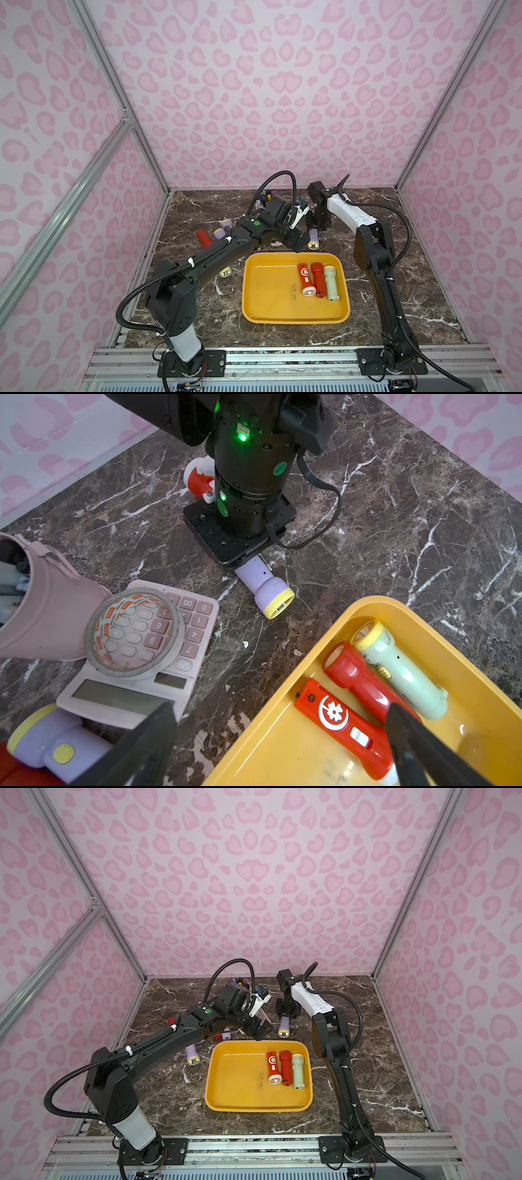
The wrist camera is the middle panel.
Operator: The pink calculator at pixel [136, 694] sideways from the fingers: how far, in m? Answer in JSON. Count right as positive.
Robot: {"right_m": -0.149}
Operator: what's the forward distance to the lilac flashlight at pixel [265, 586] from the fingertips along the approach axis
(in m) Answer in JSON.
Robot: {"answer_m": 0.177}
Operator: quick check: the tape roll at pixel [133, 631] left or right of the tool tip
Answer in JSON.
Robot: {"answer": "left"}
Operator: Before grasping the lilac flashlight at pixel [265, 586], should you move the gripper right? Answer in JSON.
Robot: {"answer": false}
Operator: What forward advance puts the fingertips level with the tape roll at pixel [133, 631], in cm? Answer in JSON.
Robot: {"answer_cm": 14.4}
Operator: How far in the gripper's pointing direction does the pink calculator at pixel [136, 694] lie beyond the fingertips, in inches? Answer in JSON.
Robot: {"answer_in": 3.7}
